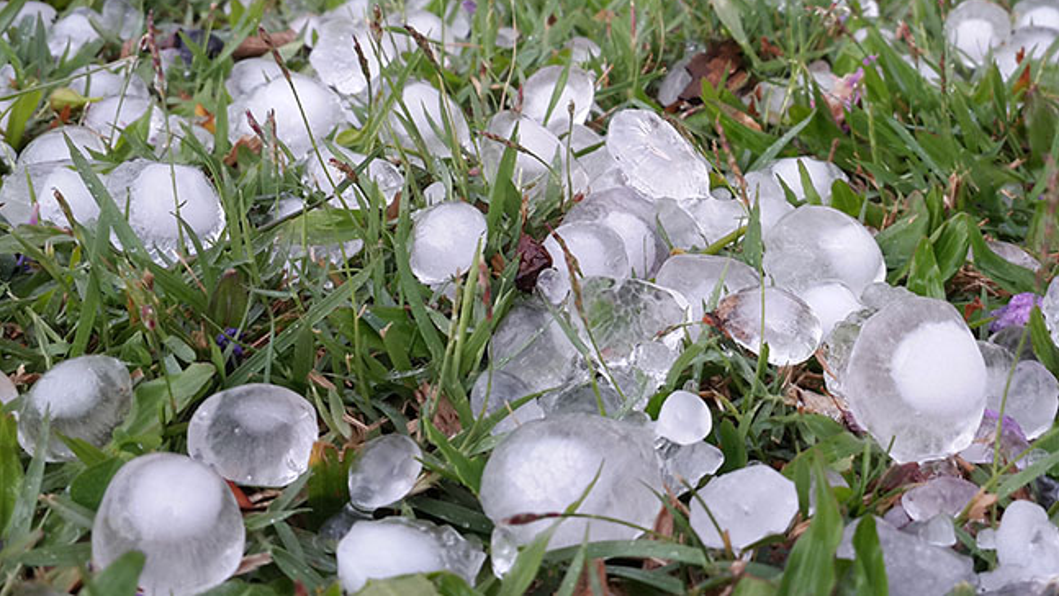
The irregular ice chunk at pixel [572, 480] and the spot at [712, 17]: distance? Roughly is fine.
29cm.

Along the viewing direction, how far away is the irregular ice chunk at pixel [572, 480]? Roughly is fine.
36cm.

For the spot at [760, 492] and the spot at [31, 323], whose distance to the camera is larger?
The spot at [31, 323].

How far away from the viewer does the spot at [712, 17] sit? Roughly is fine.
60cm.

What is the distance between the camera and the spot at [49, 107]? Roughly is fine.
53cm.

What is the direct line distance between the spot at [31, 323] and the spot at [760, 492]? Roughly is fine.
21cm.

